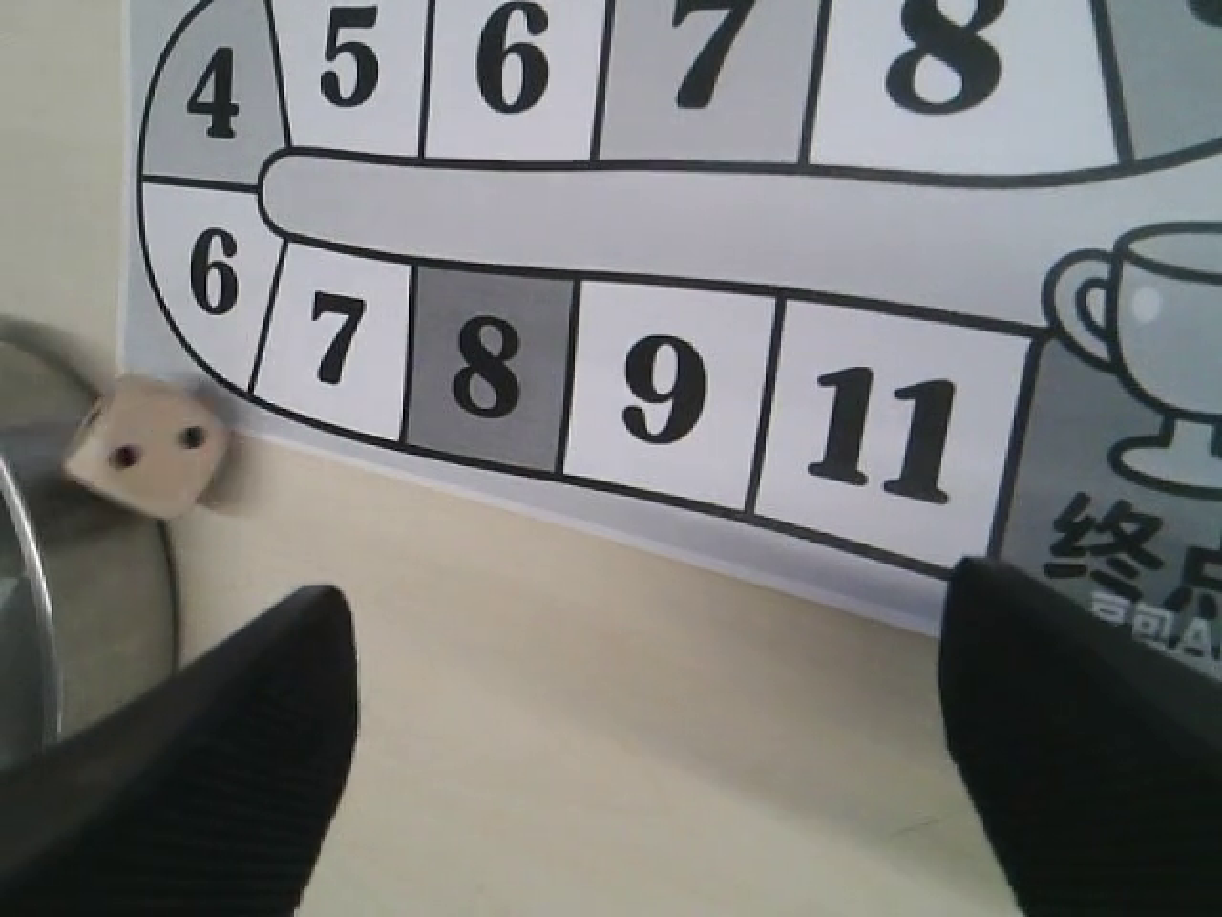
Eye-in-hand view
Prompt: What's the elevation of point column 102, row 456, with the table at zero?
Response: 3.0 cm

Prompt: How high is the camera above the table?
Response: 18.0 cm

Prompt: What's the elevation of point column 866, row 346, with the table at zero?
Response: 0.0 cm

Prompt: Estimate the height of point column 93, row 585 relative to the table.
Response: 3.0 cm

